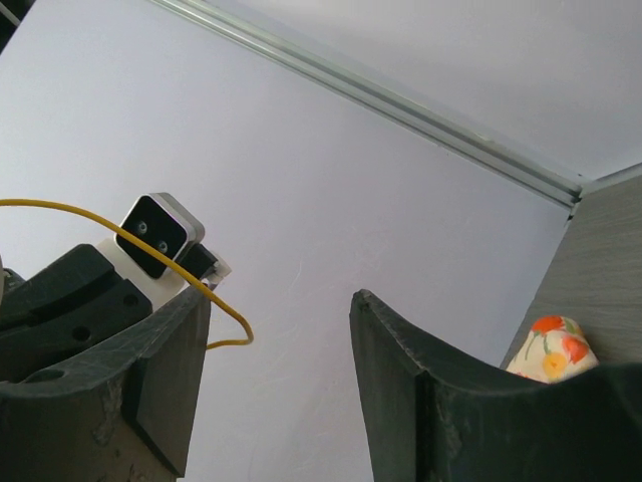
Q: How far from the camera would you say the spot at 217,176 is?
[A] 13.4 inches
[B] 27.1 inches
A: [B] 27.1 inches
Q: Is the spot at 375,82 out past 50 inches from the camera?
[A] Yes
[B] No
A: [B] No
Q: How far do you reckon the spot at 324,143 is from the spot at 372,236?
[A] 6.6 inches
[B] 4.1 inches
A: [A] 6.6 inches
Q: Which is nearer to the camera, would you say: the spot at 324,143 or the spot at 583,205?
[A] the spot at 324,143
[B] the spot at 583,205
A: [B] the spot at 583,205
